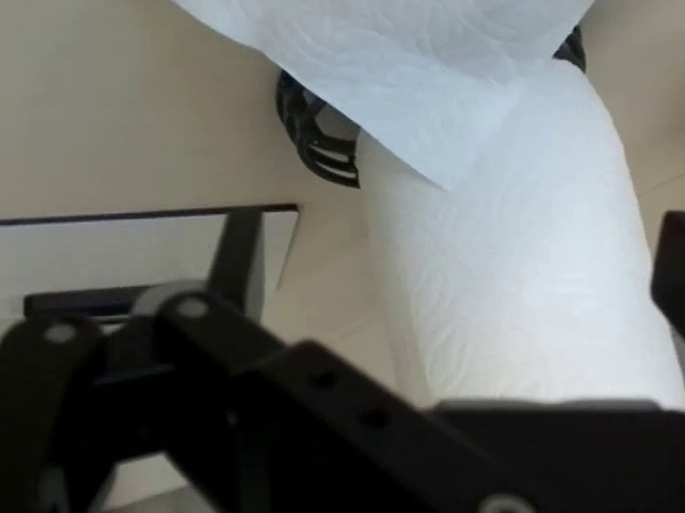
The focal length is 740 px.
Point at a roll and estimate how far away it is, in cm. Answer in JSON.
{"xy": [527, 321], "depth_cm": 28.5}
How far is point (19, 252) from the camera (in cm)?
50.9
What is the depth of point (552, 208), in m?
0.304
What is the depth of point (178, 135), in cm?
42.2
